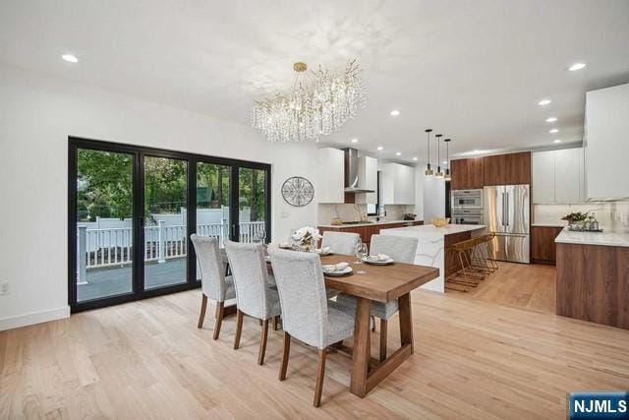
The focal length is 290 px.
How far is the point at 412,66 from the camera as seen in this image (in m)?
2.78

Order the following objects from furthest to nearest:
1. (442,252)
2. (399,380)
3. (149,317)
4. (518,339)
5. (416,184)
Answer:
(416,184) > (442,252) > (149,317) > (518,339) > (399,380)

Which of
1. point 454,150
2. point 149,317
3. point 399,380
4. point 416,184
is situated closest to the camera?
point 399,380

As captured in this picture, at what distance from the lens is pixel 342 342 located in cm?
258

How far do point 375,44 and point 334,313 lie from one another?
220 cm

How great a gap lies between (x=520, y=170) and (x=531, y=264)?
2000 mm

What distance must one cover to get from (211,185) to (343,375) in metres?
3.42

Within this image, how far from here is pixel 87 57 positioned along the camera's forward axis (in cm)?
267

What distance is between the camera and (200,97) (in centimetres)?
361

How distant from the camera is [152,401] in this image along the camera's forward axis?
1.82 metres

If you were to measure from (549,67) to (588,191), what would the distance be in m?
1.44

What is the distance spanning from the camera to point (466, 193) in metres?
6.84

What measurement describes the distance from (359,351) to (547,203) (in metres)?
6.35

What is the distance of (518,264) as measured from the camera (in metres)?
6.07

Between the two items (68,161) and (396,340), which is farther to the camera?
(68,161)

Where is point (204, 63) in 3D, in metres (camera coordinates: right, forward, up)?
(-1.06, 2.75, 1.41)

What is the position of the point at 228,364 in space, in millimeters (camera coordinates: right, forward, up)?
(-679, 2254, -1219)

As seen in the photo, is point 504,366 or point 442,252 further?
point 442,252

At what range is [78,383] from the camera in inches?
79.1

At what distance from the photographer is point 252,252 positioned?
7.13 feet

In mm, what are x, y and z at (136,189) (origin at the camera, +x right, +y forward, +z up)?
(-2338, 3740, 271)

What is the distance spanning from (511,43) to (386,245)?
2.03 metres

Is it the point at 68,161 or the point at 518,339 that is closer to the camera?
the point at 518,339
